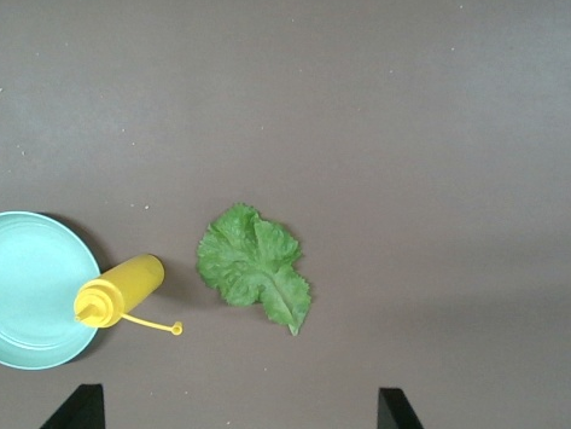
The real-world width of the leaf is close to 5.6 inches.
Between the leaf and the yellow squeeze bottle, the one more in the foreground is the yellow squeeze bottle.
